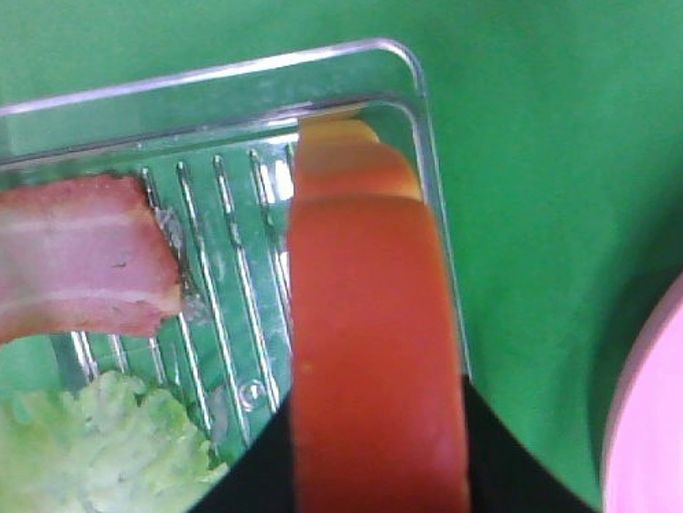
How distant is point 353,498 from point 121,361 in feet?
0.543

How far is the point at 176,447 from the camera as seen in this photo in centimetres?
22.4

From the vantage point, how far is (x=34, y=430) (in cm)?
20.1

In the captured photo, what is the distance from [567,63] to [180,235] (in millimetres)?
125

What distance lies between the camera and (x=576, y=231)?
7.94 inches

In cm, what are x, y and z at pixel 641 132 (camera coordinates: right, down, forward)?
(8.7, -3.6, 19.4)

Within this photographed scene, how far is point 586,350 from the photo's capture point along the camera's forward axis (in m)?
0.211

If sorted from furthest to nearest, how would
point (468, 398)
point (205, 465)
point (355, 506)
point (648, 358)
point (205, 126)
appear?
point (205, 465)
point (205, 126)
point (648, 358)
point (468, 398)
point (355, 506)

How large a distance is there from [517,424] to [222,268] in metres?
0.107

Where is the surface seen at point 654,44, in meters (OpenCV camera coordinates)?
(0.089, -0.060, 0.188)

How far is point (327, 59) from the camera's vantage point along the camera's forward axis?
0.195 m

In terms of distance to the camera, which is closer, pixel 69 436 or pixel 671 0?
pixel 671 0

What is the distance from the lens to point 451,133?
0.197 m

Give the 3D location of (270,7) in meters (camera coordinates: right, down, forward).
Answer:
(-0.020, -0.070, 0.193)

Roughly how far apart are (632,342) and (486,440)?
0.137 m

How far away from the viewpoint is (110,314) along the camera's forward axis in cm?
21.4

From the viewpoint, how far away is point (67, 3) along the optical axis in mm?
196

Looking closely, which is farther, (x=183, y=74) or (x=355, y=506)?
(x=183, y=74)

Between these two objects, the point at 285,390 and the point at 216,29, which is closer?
the point at 216,29

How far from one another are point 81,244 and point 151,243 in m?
0.021

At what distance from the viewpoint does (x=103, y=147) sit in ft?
0.671

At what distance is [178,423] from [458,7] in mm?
154

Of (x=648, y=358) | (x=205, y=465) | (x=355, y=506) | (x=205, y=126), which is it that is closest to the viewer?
(x=355, y=506)
